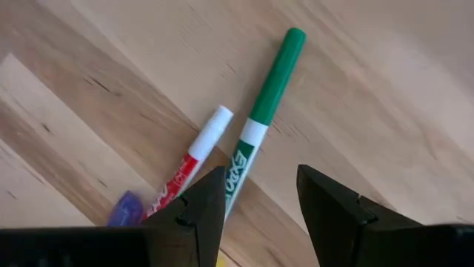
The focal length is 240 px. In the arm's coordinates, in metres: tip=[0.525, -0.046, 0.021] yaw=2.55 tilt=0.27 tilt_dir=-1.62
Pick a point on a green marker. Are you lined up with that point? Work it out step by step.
Green marker: at (264, 111)
Going straight down, the gripper lands at: (265, 163)
Offset right in the picture: about -0.001 m
Offset up in the picture: about 0.028 m
Picture right, in the arm's axes = (cos(yaw), sin(yaw)) = (cos(2.55), sin(2.55)) = (-0.830, 0.558)
Picture up, in the arm's axes = (-sin(yaw), cos(yaw)) = (-0.558, -0.830)
Move = offset right * picture right + offset up * picture up = -0.001 * (-0.830, 0.558) + 0.028 * (-0.558, -0.830) = (-0.015, -0.024) m
New position = tip + move = (0.525, -0.046) + (-0.015, -0.024) = (0.510, -0.070) m
Distance to move = sqrt((-0.015)^2 + (-0.024)^2) = 0.028 m
Lined up (within 0.02 m)? 0.028 >= 0.02, so no
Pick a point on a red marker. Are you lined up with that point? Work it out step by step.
Red marker: at (195, 160)
Going straight down, the gripper lands at: (265, 163)
Offset right in the picture: about -0.036 m
Offset up in the picture: about 0.002 m
Picture right, in the arm's axes = (cos(yaw), sin(yaw)) = (cos(2.55), sin(2.55)) = (-0.830, 0.558)
Picture up, in the arm's axes = (-sin(yaw), cos(yaw)) = (-0.558, -0.830)
Move = offset right * picture right + offset up * picture up = -0.036 * (-0.830, 0.558) + 0.002 * (-0.558, -0.830) = (0.029, -0.022) m
New position = tip + move = (0.525, -0.046) + (0.029, -0.022) = (0.554, -0.068) m
Distance to move = sqrt(0.029^2 + (-0.022)^2) = 0.036 m
Lined up (within 0.02 m)? 0.036 >= 0.02, so no
